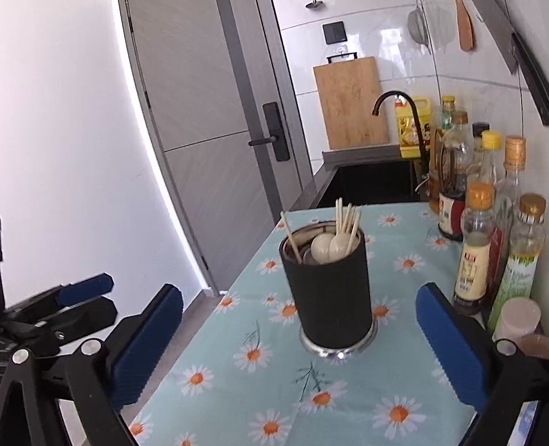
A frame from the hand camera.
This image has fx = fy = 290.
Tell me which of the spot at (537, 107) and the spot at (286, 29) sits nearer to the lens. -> spot at (537, 107)
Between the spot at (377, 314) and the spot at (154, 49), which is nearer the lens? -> spot at (377, 314)
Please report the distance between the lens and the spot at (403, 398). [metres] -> 0.278
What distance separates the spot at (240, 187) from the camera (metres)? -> 1.513
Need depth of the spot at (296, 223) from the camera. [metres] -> 0.776
